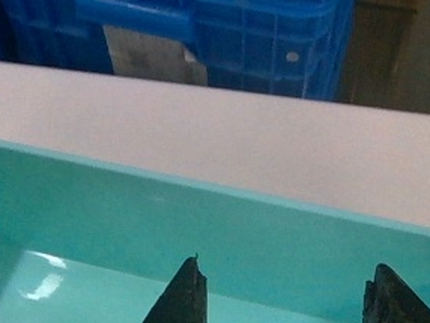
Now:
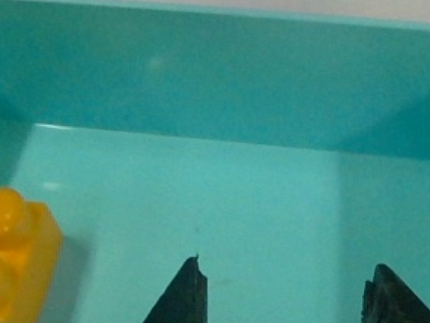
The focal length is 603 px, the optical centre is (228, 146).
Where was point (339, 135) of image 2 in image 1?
[326, 305]
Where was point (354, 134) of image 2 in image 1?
[341, 306]
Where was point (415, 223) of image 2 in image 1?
out of view
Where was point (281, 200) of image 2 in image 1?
out of view
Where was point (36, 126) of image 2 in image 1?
[27, 252]
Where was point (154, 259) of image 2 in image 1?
out of view
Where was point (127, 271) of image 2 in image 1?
out of view
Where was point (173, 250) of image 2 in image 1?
out of view
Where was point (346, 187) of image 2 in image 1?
out of view
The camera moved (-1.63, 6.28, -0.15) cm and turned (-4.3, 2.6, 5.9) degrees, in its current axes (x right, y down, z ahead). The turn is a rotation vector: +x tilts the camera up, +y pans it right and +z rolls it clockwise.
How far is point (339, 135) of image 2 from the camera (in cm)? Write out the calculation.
In image 1: (326, 305)
Lens distortion: small
Without the rotation = (326, 305) rotated by (4.3, -2.6, -5.9) degrees = (310, 247)
Shift in y = 247 − 135 = 112 px
Pixels from centre = 247 − 146 = 101 px
Depth = (focal length × move down − pixels from centre × move ahead) ÷ shift = (603 × 6.28 − 101 × (-0.15)) ÷ 112 = (3786.84 − (-15.15)) ÷ 112 = 3801.99 ÷ 112 = 33.9 cm
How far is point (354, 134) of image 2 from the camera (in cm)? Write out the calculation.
In image 1: (341, 306)
Lens distortion: small
Without the rotation = (341, 306) rotated by (4.3, -2.6, -5.9) degrees = (324, 247)
Shift in y = 247 − 134 = 113 px
Pixels from centre = 247 − 146 = 101 px
Depth = (focal length × move down − pixels from centre × move ahead) ÷ shift = (603 × 6.28 − 101 × (-0.15)) ÷ 113 = (3786.84 − (-15.15)) ÷ 113 = 3801.99 ÷ 113 = 33.6 cm
